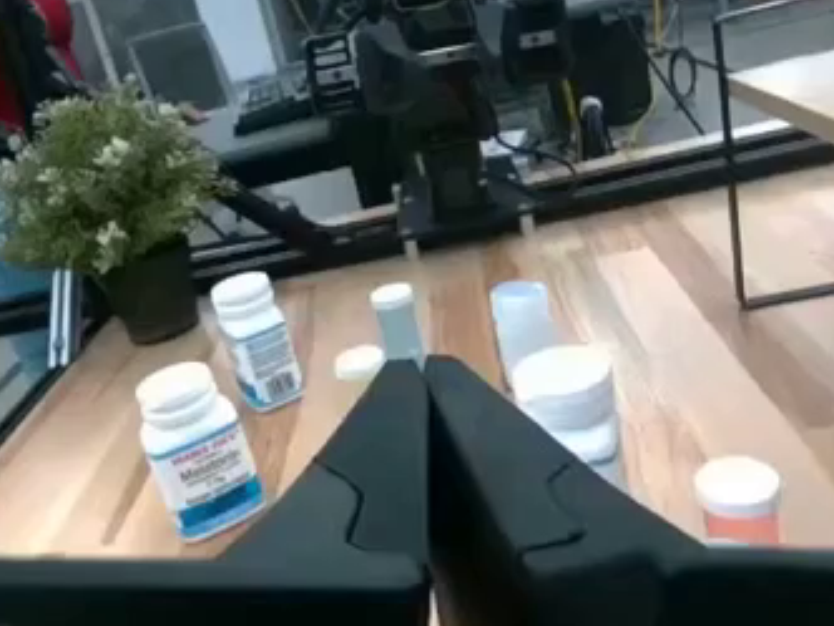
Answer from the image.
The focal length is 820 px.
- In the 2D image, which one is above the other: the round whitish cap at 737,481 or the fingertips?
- In the 2D image, the fingertips are above the round whitish cap at 737,481.
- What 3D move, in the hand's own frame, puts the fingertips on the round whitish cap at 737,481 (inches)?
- Go 5.0 inches to the right, 4.5 inches down and 5.4 inches forward.
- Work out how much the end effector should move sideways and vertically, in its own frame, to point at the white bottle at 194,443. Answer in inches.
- The alignment correction needed for the white bottle at 194,443 in gripper coordinates is 3.2 inches to the left and 7.0 inches down.
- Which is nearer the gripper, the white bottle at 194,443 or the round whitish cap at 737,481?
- Nearer: the round whitish cap
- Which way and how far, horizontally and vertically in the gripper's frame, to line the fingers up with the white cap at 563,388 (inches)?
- The sideways and vertical offset from the gripper's axis to the white cap at 563,388 is 3.1 inches to the right and 4.1 inches down.
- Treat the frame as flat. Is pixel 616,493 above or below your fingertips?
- In the frame, pixel 616,493 is below the fingertips.
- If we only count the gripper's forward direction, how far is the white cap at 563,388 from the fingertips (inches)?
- Estimated 7.3 inches.
